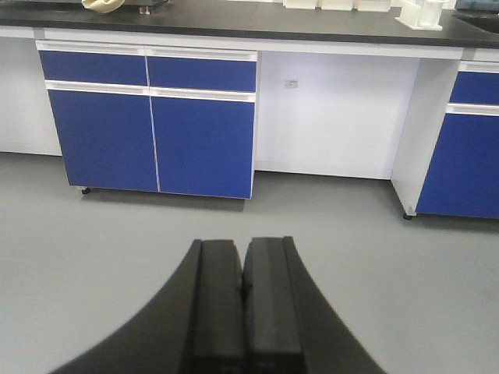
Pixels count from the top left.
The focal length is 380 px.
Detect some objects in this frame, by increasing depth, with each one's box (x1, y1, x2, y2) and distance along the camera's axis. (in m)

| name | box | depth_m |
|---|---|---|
| blue cabinet | [416, 114, 499, 218] | 1.433 |
| blue cabinet | [152, 97, 254, 198] | 1.486 |
| blue cabinet | [49, 90, 157, 192] | 1.500 |
| white wall outlet | [285, 79, 298, 89] | 1.686 |

